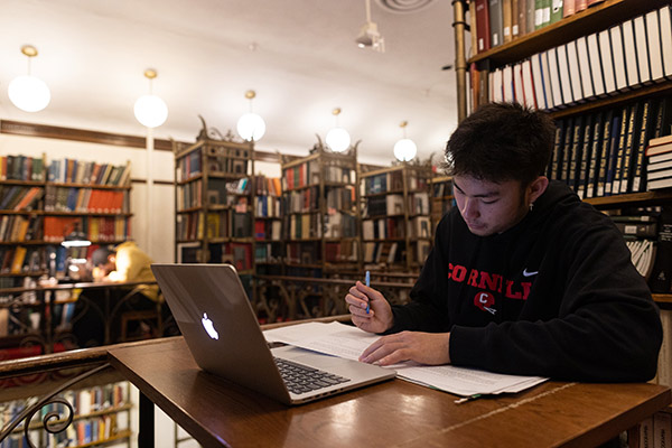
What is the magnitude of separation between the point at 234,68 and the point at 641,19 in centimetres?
503

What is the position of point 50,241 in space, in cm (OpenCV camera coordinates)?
(-372, 23, 570)

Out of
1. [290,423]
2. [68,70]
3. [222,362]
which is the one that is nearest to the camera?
[290,423]

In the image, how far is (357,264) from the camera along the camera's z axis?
579cm

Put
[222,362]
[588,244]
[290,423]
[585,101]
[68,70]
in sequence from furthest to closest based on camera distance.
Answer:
[68,70] > [585,101] > [588,244] > [222,362] > [290,423]

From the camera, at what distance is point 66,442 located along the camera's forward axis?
6.39 ft

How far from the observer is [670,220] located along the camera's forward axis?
143cm

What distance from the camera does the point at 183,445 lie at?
211cm

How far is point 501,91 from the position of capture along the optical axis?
193 cm

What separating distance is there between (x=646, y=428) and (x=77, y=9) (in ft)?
18.0

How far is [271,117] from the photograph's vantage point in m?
6.88

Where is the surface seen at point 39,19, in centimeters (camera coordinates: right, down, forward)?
(-305, -211, 450)

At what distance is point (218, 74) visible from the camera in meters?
5.80

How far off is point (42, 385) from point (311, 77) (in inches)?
188

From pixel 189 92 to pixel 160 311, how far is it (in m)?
3.18

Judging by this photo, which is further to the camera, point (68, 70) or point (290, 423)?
point (68, 70)

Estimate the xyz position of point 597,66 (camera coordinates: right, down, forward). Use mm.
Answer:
(962, -579, 1604)

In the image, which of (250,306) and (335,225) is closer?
(250,306)

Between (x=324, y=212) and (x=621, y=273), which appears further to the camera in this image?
(x=324, y=212)

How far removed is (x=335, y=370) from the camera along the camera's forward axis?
697 millimetres

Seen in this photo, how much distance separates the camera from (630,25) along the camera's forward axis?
1538 mm

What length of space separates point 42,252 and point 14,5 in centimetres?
297

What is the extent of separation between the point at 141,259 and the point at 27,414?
154 inches
